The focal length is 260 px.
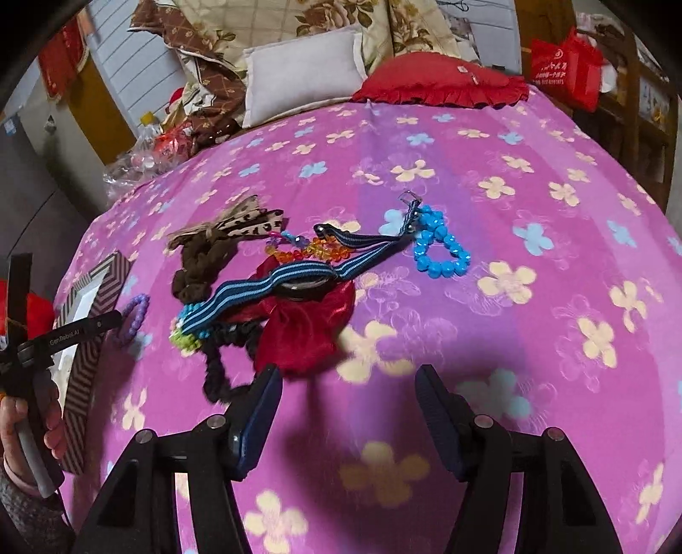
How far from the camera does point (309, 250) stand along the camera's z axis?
0.201 meters

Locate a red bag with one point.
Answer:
[567,68]

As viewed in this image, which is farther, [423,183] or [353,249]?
[423,183]

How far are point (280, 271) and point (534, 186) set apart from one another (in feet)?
0.844

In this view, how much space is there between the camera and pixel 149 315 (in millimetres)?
230

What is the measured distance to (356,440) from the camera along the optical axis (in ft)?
0.417

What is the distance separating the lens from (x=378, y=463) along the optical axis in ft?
0.384

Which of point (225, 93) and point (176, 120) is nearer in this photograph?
point (225, 93)

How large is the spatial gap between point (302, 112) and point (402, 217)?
663 mm

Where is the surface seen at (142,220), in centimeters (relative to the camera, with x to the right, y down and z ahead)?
(-42.0, -17.3, 41.2)

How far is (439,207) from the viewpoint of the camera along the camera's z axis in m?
0.206

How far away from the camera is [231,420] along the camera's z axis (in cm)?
7.3

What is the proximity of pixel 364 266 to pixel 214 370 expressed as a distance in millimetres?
131

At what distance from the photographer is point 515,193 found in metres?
0.195

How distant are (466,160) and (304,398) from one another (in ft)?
0.932

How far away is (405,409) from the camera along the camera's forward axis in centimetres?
13.0

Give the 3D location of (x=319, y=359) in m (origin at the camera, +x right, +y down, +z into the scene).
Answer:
(-0.013, 0.030, 0.135)

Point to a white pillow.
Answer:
(302, 73)
